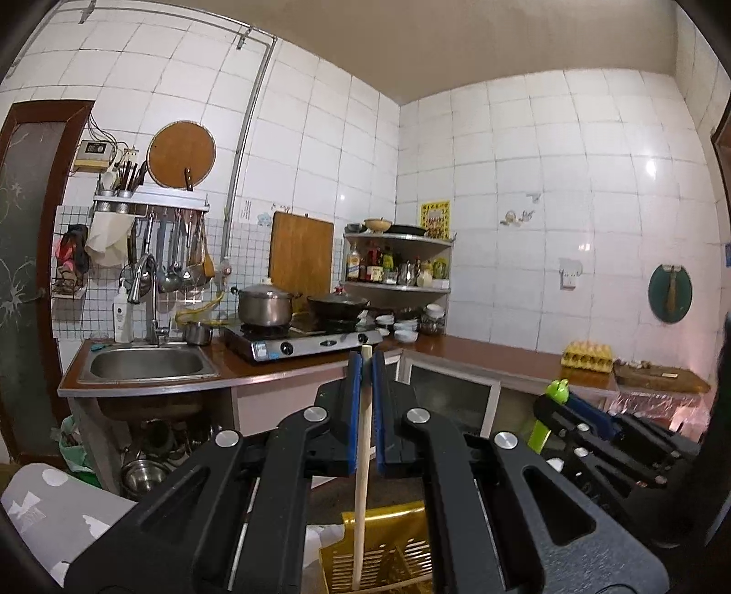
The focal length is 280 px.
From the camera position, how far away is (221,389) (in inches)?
33.86

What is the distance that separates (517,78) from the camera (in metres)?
1.440

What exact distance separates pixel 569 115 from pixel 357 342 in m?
1.988

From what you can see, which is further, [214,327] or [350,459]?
[214,327]

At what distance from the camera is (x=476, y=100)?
171.2 cm

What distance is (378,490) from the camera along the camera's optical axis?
48.06 inches

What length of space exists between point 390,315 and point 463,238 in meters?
0.766

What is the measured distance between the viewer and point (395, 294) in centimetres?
211.6

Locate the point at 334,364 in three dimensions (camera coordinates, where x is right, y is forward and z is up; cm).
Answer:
(-12.7, 113.1, -30.3)

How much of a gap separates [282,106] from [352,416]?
185.7 cm

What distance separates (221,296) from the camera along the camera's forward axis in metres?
1.284

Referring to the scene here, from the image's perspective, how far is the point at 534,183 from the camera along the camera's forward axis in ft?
4.841

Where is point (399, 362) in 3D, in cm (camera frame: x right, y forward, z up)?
(17.9, 147.1, -37.9)

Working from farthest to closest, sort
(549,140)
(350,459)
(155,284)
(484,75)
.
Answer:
(484,75) → (549,140) → (155,284) → (350,459)

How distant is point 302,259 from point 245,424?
1.014 metres

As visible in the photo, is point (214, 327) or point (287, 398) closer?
point (287, 398)

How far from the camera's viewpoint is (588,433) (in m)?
0.099

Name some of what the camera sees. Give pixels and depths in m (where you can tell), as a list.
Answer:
- yellow slotted basket (393,548)
- pale wooden chopstick (363,434)
- frog handle (558,391): 0.149 m
